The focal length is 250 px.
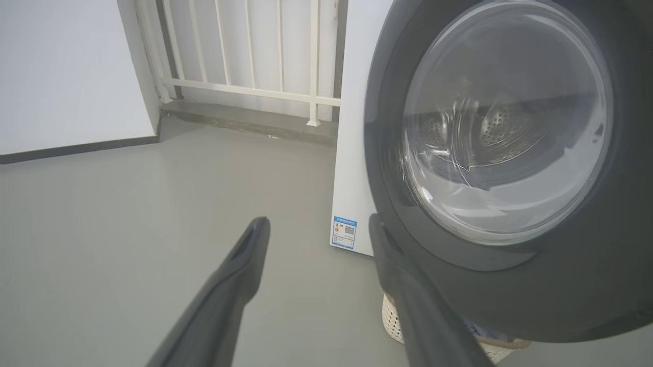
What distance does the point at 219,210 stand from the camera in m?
0.884

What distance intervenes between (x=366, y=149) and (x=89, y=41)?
125.0 centimetres

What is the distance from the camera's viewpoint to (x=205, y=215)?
2.824ft

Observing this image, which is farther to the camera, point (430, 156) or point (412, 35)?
point (430, 156)

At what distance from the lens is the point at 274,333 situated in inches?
21.14

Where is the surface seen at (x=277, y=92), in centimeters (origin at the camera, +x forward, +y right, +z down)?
(137.0, -25.1, -44.8)

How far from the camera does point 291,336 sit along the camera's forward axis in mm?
533

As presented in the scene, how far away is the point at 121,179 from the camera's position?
1027 millimetres

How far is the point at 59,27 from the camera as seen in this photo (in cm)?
93.5

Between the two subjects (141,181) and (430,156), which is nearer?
(430,156)

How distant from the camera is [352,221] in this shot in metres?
0.664

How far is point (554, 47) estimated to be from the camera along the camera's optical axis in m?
0.378

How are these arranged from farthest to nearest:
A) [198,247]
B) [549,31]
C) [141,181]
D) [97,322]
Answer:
[141,181]
[198,247]
[97,322]
[549,31]

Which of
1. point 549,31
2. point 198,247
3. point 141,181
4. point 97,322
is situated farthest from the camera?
point 141,181

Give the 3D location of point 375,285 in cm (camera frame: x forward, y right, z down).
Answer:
(65.2, 13.2, 28.4)

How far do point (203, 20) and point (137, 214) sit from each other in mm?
1024

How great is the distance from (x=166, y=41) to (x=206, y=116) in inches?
18.04

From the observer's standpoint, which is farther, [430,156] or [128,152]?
[128,152]

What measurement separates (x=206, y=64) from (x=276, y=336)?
1419mm

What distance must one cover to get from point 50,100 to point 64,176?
1.125ft

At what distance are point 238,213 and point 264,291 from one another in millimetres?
329

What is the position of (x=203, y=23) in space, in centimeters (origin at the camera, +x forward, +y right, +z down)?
(129.0, -62.0, -78.3)

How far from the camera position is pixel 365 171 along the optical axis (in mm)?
579
